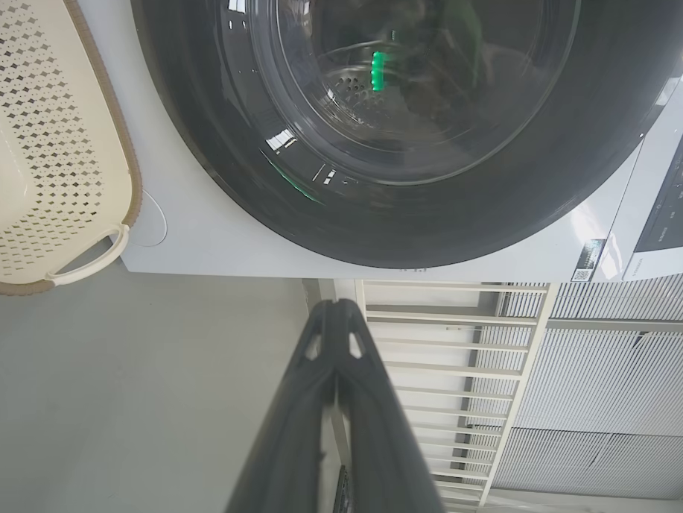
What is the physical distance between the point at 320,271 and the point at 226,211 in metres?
0.144

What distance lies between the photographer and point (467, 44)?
0.337 metres

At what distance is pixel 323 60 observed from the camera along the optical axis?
1.223 ft

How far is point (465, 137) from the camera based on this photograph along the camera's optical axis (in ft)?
1.201

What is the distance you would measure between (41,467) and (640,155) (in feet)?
2.486

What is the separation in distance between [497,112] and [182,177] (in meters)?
0.356

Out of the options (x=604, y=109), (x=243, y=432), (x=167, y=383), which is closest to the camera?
(x=604, y=109)

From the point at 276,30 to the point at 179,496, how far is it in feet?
2.735

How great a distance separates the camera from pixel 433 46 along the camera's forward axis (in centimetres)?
34.9

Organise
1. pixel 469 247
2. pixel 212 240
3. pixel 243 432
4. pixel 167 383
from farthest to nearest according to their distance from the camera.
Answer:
pixel 243 432 → pixel 167 383 → pixel 212 240 → pixel 469 247

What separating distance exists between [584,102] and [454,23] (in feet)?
0.453

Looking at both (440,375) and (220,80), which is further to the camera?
(440,375)

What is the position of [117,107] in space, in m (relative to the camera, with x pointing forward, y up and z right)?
(0.390, 0.162, -0.245)

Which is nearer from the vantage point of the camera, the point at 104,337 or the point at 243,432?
the point at 104,337

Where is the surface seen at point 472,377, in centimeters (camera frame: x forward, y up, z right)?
(182.4, -60.9, 65.6)

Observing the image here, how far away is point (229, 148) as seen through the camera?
36.6 cm

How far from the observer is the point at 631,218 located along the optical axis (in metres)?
0.387

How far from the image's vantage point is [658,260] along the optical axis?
1.384 ft

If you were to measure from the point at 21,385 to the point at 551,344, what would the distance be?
6.156 feet

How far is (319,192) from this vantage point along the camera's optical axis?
0.391 metres

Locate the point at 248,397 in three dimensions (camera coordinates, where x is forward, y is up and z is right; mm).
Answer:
(1034, -397, -261)

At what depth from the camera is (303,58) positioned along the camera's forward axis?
0.372m

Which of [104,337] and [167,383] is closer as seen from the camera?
[104,337]
